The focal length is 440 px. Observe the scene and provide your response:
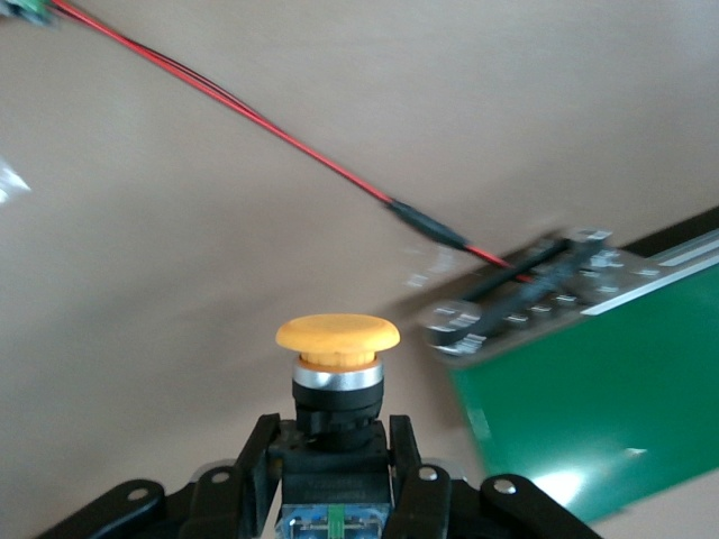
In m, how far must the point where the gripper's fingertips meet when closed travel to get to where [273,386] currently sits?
0.14

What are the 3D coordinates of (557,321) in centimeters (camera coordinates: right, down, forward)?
(10.4, 2.5, 23.2)

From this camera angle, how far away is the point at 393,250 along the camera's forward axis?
0.28 meters

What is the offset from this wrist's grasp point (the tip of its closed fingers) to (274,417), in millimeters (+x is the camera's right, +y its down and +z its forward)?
(-22, -10, -5)

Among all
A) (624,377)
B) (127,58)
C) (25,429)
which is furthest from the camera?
(25,429)

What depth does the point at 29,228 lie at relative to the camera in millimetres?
240

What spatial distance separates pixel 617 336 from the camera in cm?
23.9

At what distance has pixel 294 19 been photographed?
228 mm

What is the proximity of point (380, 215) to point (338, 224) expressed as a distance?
26 mm

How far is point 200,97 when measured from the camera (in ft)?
0.76

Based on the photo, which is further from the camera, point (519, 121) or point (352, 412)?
point (519, 121)

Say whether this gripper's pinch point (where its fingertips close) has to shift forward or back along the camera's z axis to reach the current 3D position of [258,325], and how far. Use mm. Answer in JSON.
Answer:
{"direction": "forward", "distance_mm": 115}

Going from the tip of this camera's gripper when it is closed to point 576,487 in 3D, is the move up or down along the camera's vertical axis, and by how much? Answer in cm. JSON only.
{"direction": "down", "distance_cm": 7.2}

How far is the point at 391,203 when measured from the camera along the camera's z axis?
0.26m

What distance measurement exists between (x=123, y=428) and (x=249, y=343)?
4.10 inches

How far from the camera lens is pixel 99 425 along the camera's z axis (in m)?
0.28

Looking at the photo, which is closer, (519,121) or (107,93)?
(107,93)

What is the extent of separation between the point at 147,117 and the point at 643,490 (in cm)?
37.5

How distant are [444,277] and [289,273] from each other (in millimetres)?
101

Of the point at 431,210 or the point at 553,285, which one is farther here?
the point at 431,210

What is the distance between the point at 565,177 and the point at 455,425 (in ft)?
0.63

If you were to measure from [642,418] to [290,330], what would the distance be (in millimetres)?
237

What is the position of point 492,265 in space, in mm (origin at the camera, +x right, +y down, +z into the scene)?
(86, -6, 290)

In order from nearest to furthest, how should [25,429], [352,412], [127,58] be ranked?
[352,412]
[127,58]
[25,429]

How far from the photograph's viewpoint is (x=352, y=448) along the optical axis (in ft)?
0.43

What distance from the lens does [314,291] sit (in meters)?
0.28

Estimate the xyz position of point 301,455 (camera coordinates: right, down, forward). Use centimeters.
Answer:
(-1.8, 5.4, 13.0)
